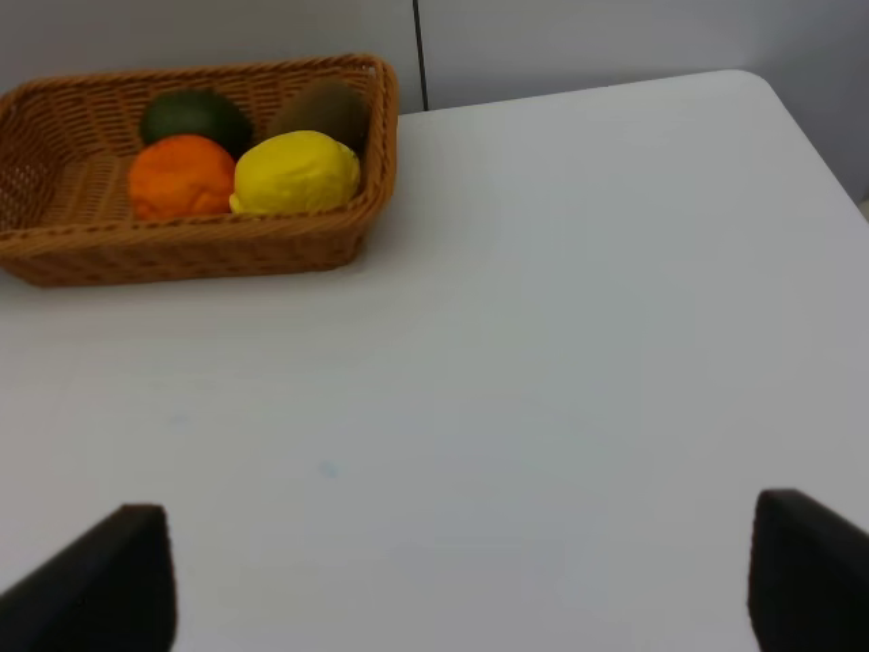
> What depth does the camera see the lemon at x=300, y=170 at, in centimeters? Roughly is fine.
Approximately 52 cm
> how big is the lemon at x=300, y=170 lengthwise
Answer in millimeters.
Approximately 81 mm
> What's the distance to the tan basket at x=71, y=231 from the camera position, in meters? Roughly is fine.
Approximately 0.50 m
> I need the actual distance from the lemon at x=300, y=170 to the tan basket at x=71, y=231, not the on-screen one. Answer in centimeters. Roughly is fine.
Approximately 14 cm
